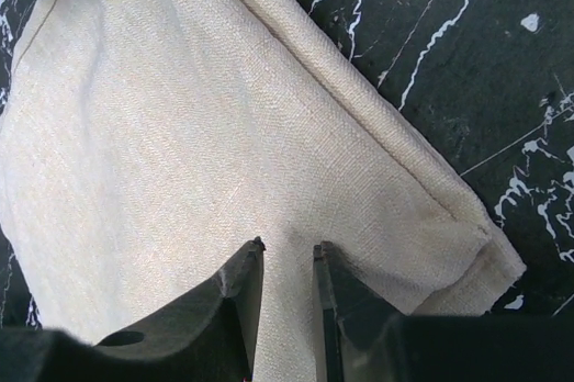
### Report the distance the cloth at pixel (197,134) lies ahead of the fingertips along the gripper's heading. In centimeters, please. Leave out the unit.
5.7

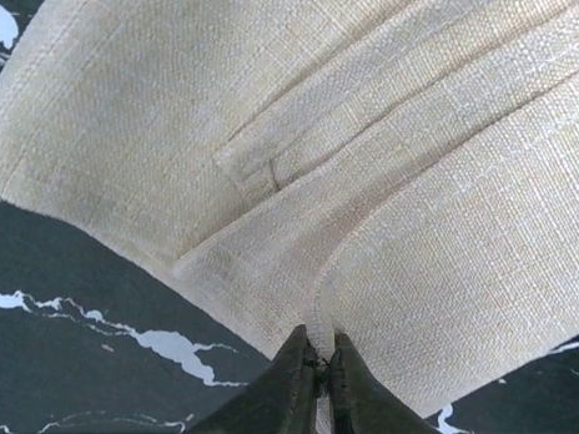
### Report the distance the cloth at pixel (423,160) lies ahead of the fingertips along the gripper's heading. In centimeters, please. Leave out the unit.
2.5

